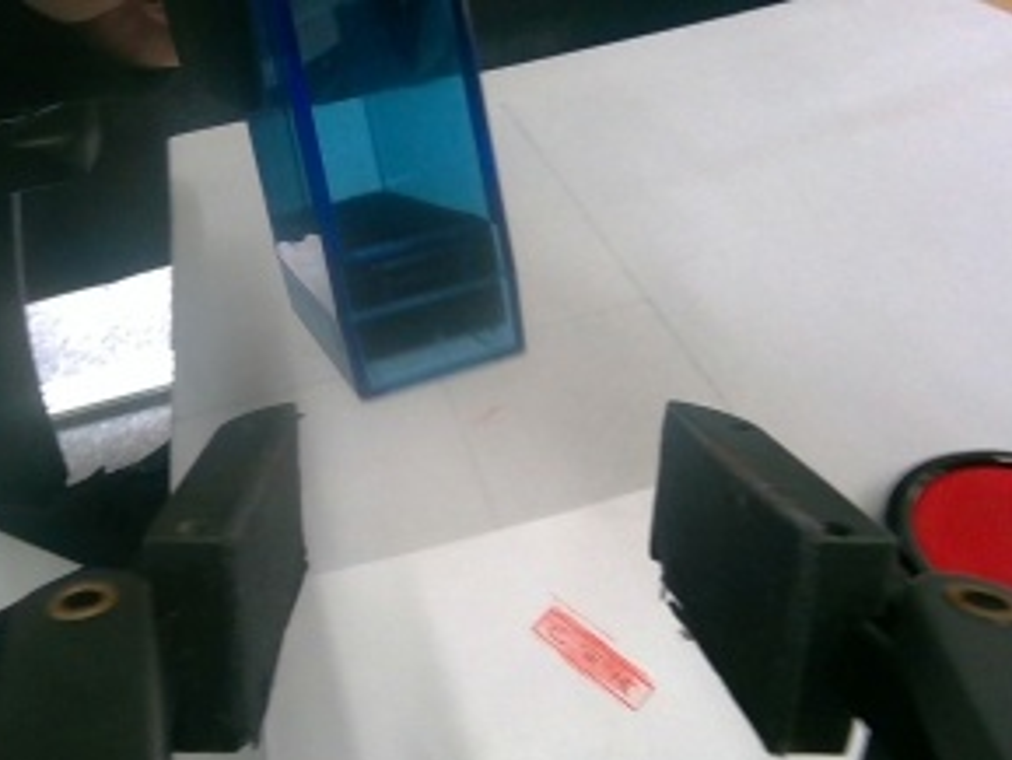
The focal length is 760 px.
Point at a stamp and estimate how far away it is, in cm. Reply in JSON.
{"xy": [590, 656], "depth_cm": 21.0}
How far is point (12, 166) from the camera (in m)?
0.34
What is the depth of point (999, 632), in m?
0.06
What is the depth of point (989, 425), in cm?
24.5
